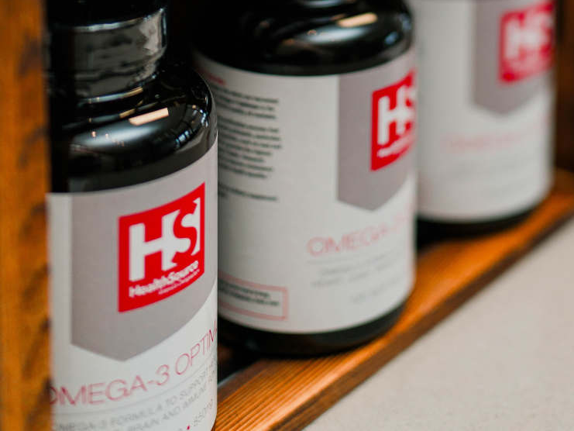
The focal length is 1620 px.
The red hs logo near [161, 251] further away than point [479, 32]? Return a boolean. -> false
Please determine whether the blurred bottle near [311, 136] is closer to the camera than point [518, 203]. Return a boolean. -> true
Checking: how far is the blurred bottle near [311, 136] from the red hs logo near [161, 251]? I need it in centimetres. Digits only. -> 7
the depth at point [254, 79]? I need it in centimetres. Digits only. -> 48
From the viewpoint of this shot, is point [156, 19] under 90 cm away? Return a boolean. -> true
